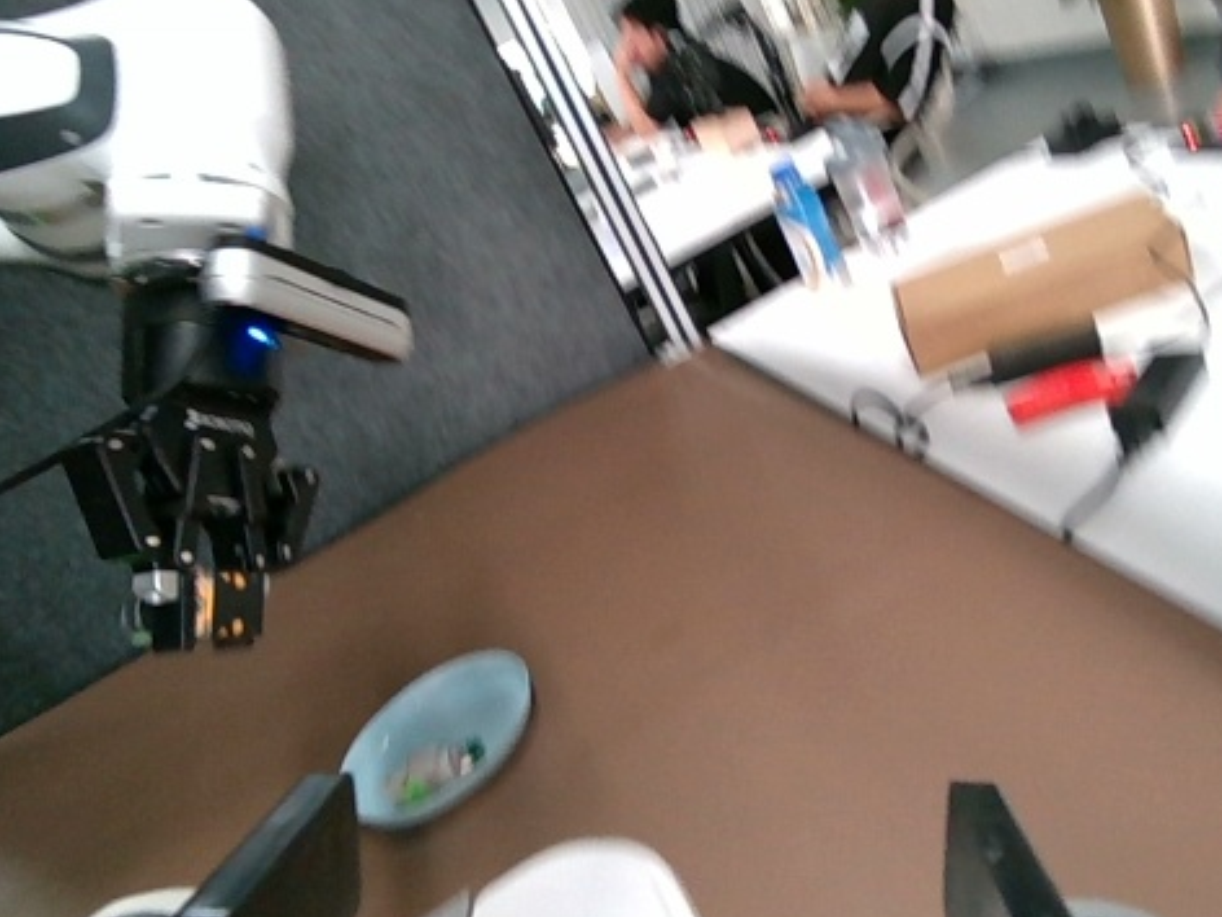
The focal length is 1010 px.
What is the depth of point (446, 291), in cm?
144.3
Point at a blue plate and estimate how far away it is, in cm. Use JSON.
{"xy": [444, 736], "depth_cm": 85.6}
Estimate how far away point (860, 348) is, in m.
1.223
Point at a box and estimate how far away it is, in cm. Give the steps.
Location: (1042, 283)
Edge pixels: (903, 333), (1184, 233)
Apparent span = √((1184 - 903)² + (333 - 233)²) = 298 px
Actual span ≈ 30.0 cm
Distance from the camera = focal length × actual span / apparent span = 1010 × 30.0 / 298 = 101.7 cm
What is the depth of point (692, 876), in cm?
62.5
